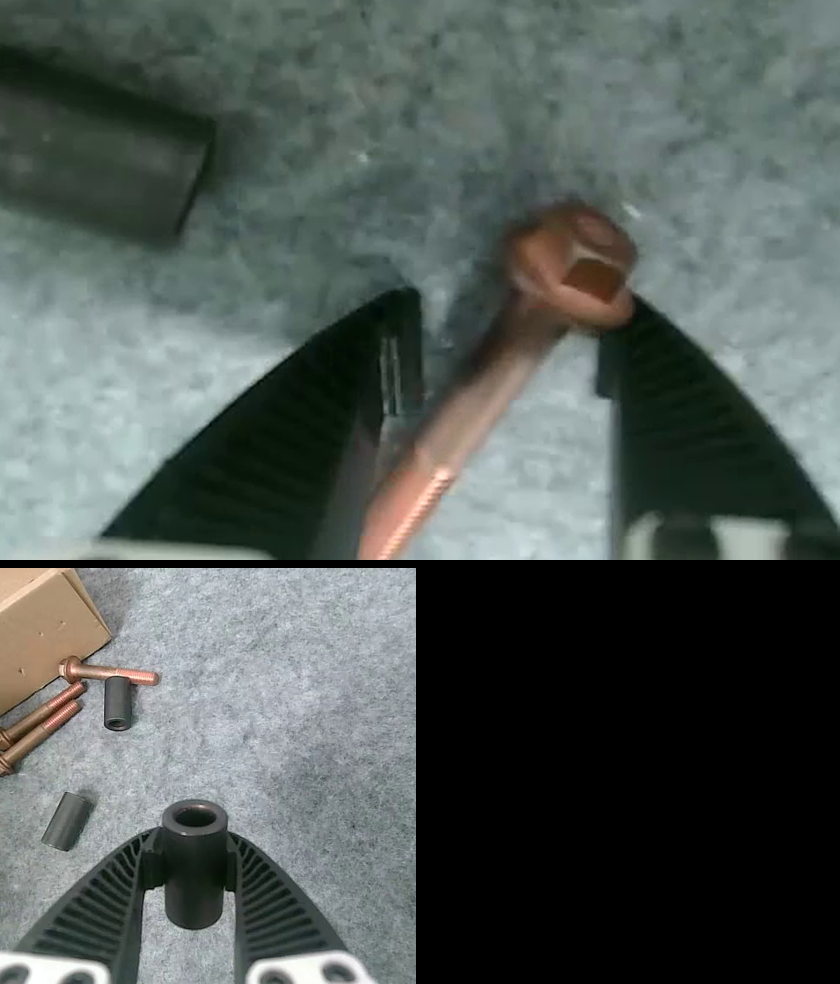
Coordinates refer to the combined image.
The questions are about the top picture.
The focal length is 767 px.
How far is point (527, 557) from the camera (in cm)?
14.9
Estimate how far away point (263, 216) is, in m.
0.109
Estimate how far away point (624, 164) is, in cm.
11.3
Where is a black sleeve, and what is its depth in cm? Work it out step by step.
Position in the image: (58, 141)
Endpoints: (25, 204), (75, 71)
Apparent size = √((75 - 25)² + (204 - 71)²) = 142 px
Real size ≈ 1.6 cm
Depth = focal length × real size / apparent size = 767 × 1.6 / 142 = 8.6 cm
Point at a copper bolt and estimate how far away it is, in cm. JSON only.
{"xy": [562, 264], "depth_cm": 10.0}
